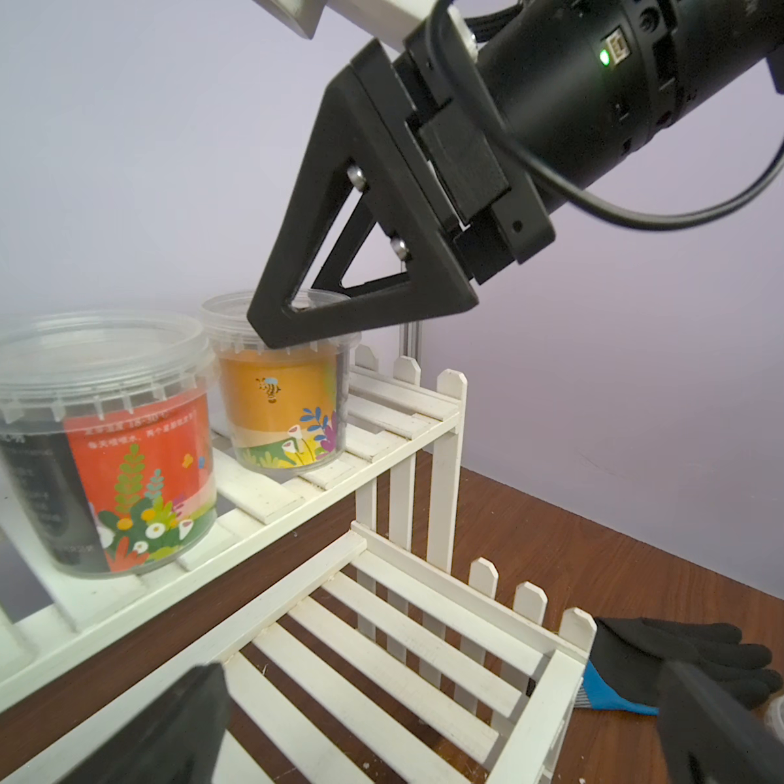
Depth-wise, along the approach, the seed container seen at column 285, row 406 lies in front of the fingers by 10.1 cm.
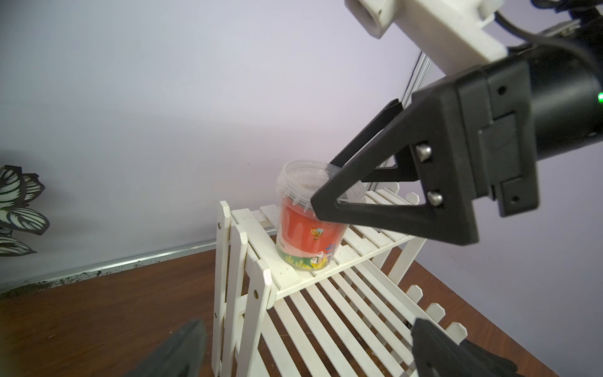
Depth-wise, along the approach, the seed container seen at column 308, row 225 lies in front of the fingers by 6.5 cm.
